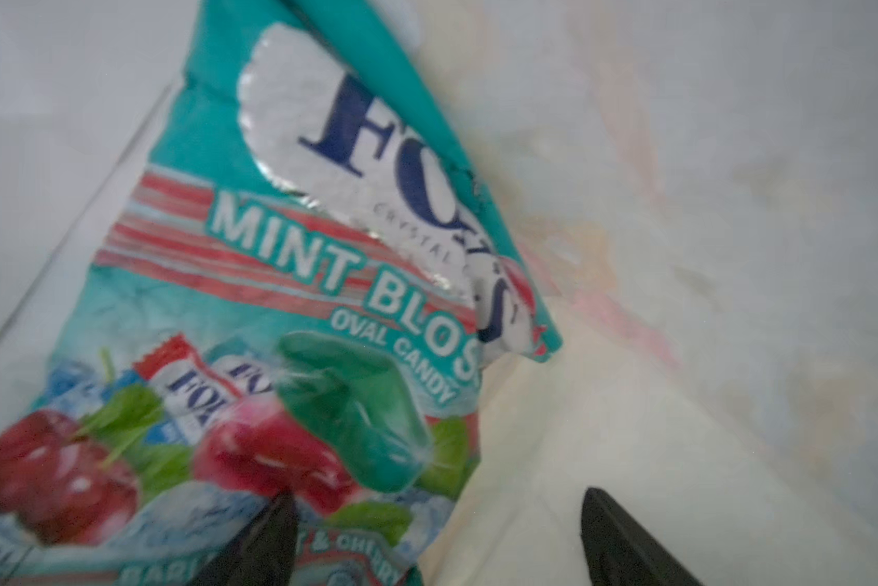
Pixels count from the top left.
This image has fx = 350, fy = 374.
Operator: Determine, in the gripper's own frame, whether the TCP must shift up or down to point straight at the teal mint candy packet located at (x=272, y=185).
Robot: up
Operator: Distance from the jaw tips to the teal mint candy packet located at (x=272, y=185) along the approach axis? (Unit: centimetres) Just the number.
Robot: 1.3
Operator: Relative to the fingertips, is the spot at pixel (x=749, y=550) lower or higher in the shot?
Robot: lower
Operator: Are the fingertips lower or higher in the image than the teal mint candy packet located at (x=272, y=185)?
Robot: lower
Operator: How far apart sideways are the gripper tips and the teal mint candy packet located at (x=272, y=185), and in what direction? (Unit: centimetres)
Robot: left by 3.5
